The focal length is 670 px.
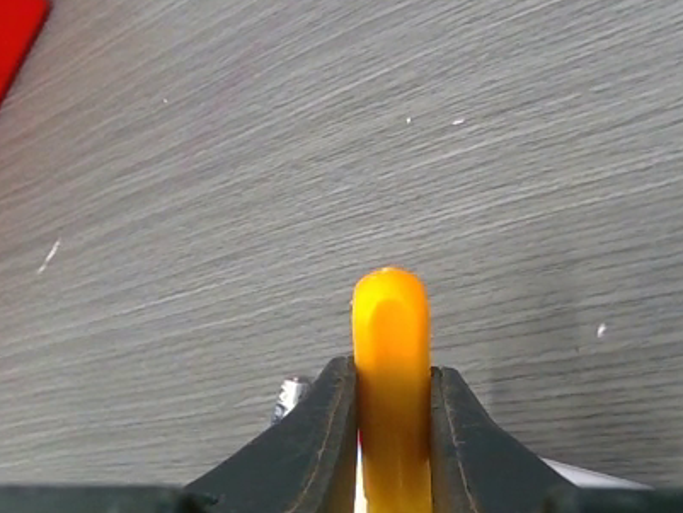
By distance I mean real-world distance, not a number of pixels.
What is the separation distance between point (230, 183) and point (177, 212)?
1.38 inches

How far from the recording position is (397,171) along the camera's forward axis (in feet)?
0.809

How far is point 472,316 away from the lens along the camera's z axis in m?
0.213

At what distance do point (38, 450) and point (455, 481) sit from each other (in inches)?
12.62

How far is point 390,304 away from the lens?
12.8cm

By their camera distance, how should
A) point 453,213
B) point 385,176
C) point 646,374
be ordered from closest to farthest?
1. point 646,374
2. point 453,213
3. point 385,176

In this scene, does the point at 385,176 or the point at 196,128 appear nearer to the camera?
the point at 385,176

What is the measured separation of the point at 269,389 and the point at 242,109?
0.128 metres

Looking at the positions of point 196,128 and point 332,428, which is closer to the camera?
point 332,428

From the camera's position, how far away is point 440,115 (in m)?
0.241

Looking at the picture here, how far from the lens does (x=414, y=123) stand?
0.247 m

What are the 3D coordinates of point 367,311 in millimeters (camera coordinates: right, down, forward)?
(5, 11, 130)

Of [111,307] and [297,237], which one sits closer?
[297,237]

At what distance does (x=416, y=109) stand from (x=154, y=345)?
15.9cm

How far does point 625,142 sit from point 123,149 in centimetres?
25.9

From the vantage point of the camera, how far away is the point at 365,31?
27.4 cm

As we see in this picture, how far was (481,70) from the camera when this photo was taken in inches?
9.22

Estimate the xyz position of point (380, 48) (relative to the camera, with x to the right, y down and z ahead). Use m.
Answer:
(0.016, -0.081, 0.266)

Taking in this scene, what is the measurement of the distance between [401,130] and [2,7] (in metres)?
0.302

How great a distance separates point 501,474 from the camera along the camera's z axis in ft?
0.273

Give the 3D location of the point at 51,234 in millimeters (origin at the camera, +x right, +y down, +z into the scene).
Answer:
(-160, -12, 386)

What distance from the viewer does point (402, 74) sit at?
0.840 feet

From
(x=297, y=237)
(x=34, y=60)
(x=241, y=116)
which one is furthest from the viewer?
(x=34, y=60)
